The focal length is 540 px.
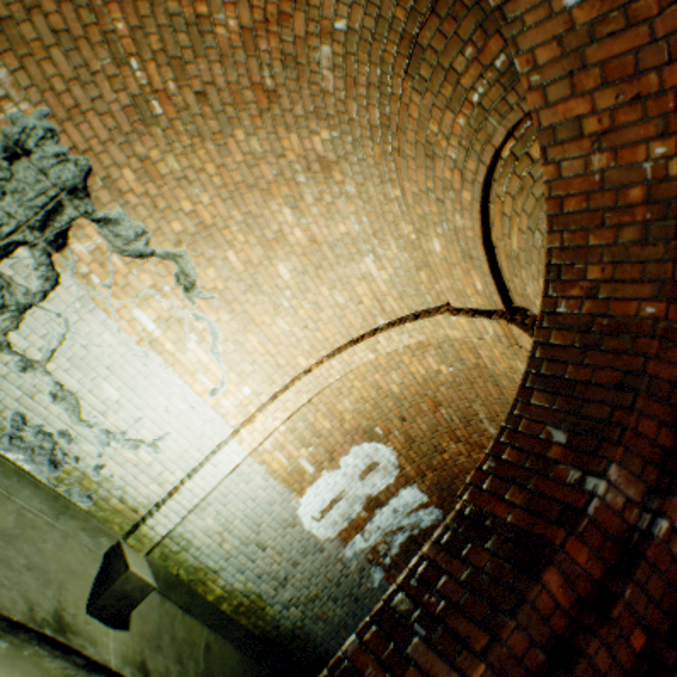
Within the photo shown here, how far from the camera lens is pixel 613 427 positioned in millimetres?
2219

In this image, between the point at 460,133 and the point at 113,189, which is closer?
the point at 460,133

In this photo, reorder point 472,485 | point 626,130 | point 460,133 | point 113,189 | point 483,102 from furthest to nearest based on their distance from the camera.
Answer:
point 113,189 > point 460,133 > point 483,102 > point 472,485 > point 626,130

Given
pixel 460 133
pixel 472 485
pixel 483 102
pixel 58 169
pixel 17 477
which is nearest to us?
pixel 472 485

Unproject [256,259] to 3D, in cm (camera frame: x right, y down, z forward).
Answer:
(-84, -82, 615)

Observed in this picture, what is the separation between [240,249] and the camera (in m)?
6.05

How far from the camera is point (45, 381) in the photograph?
5.60 metres

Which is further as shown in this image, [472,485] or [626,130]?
[472,485]

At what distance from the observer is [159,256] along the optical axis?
5796 millimetres

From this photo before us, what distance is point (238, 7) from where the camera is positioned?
417 centimetres

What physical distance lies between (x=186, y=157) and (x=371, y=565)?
5880 millimetres

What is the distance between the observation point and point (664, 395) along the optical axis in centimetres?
223

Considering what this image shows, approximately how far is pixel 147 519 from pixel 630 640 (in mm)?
5366

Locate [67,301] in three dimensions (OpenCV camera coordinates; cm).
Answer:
(-245, -30, 548)

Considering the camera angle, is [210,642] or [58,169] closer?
[58,169]

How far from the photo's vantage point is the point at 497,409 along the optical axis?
264 inches

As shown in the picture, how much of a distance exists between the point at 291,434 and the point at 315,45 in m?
4.39

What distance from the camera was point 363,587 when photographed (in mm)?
7799

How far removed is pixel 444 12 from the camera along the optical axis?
133 inches

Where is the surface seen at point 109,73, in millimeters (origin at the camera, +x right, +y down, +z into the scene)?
(-1651, -1939, 4536)

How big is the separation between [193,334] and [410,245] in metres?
2.57

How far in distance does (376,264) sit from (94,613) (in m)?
4.45

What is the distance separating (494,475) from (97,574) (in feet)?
16.1
